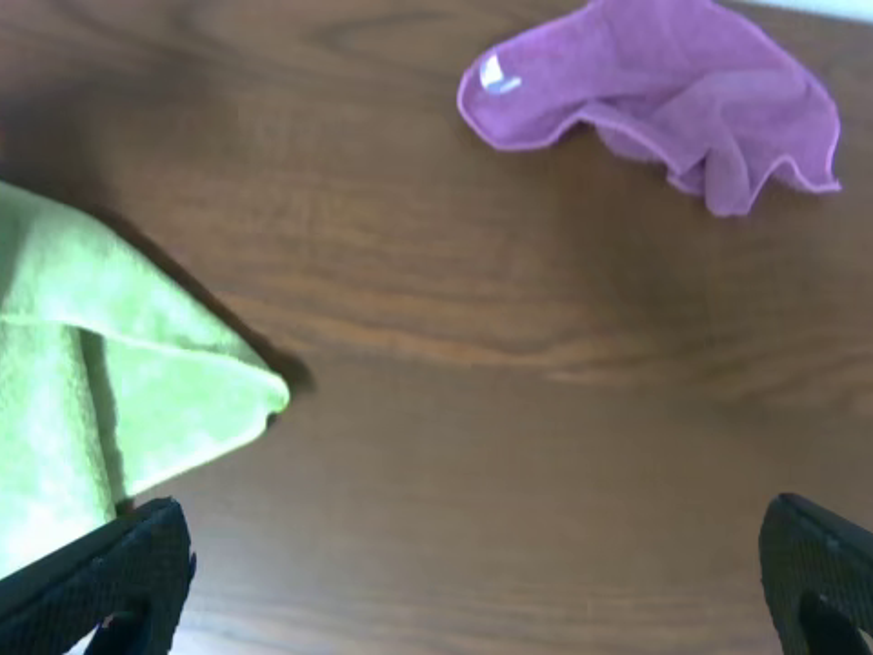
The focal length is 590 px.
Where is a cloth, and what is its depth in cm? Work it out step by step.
Location: (666, 71)
Edge pixels: (501, 44), (835, 144)
Size in the image = sqrt((835 - 501)**2 + (144 - 44)**2) = 349 px
True size ~ 26.5 cm
Depth = focal length * true size / size in the image = 590 * 26.5 / 349 = 44.8 cm
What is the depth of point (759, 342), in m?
0.42
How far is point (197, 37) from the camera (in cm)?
43.8
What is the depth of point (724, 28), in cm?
47.5
